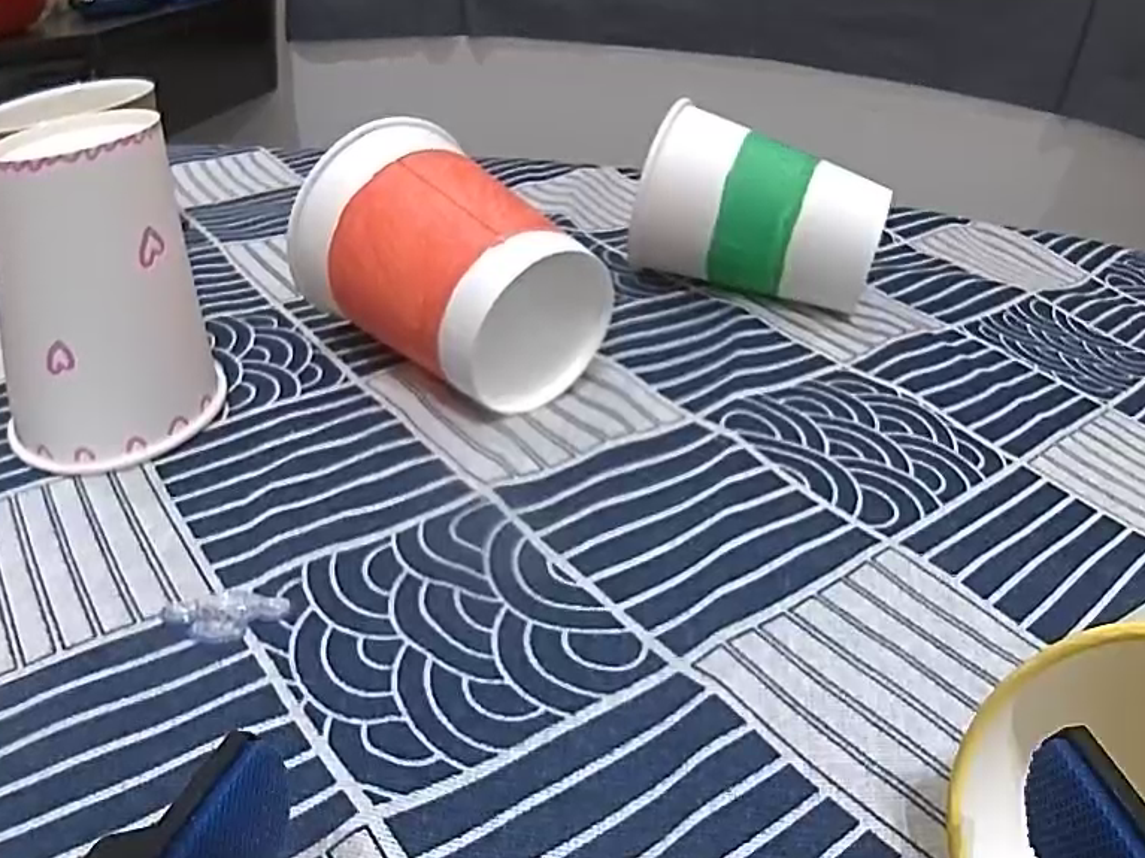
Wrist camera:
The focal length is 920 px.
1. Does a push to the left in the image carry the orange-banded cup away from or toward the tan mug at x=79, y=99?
toward
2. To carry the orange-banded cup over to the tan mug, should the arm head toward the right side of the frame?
no
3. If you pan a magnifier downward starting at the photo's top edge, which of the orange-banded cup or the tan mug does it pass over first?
the tan mug
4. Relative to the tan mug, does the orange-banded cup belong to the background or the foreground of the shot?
the foreground
